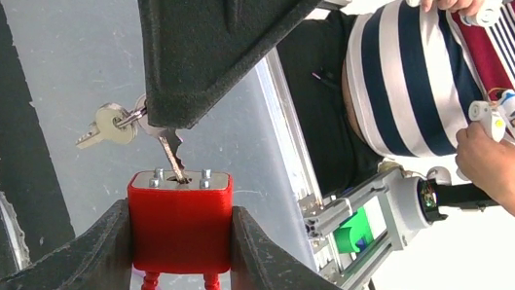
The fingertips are 9.8 inches off the table.
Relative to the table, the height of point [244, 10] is 11.9 inches.
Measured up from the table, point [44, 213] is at 0.0 inches.
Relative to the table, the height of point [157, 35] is 11.1 inches.
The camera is 14.1 inches above the table.
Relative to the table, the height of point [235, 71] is 11.5 inches.
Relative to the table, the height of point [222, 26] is 11.6 inches.
